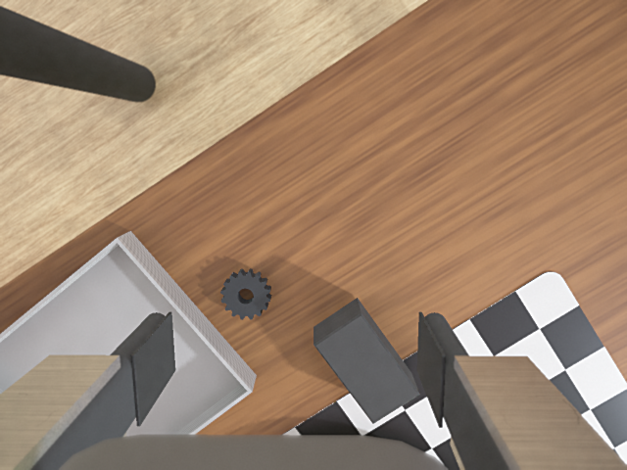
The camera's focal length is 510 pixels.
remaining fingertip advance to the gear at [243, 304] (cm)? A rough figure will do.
Still 22 cm.
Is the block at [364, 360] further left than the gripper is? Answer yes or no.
no
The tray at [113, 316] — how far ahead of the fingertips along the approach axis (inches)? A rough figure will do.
I'd say 9 in.
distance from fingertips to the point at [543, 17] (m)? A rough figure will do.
0.32 m in a straight line.
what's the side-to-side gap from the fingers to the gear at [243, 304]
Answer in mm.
Looks like 53 mm to the left.
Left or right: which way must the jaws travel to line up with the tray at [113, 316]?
From what I can see, left.
